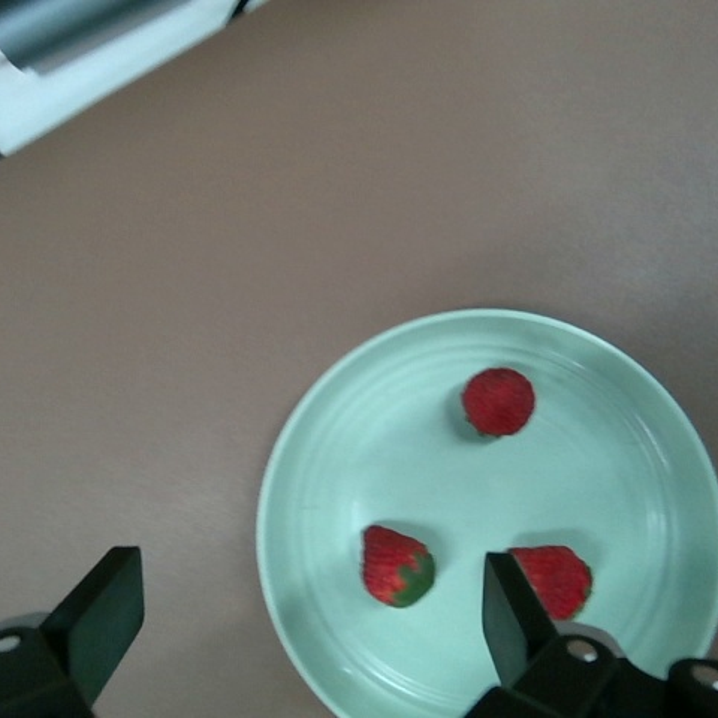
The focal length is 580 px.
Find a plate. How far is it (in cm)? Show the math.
Pixel: (606, 477)
Endpoints: (258, 553), (710, 463)
Size in pixels = sqrt((710 - 258)^2 + (553 - 463)^2) = 461 px
Real size ≈ 19.7 cm
Depth = focal length * real size / size in pixels = 580 * 19.7 / 461 = 24.8 cm
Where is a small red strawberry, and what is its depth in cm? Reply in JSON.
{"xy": [560, 576], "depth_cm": 24.3}
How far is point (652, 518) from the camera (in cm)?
25.8
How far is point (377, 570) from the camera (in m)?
0.25
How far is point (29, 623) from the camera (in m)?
0.28
